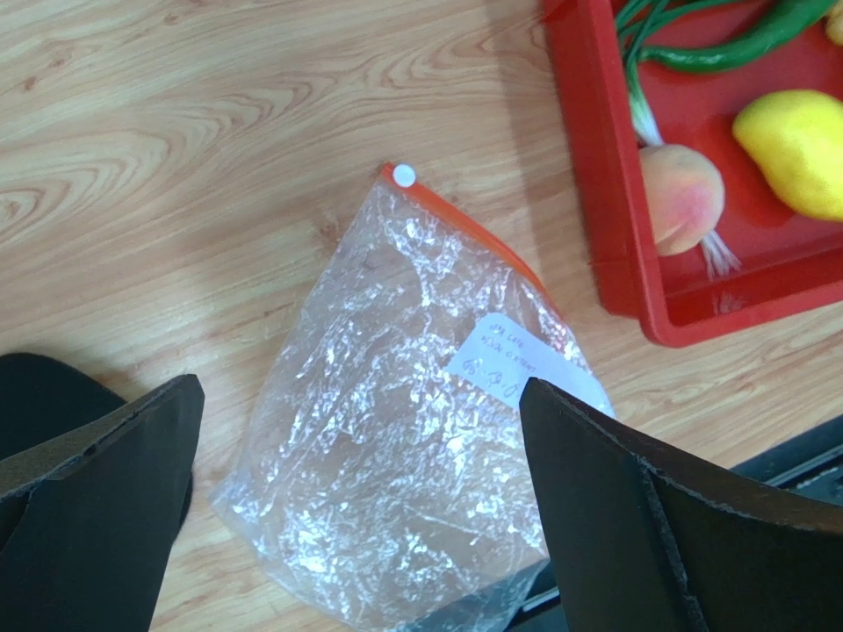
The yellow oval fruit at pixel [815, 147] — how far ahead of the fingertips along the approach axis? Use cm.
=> 26.6
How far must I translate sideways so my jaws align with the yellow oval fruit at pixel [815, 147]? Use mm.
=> 312 to the right
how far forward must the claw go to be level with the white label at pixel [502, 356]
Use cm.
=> 16.0
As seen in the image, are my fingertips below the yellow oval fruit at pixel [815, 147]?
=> yes
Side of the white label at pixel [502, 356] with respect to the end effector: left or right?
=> right
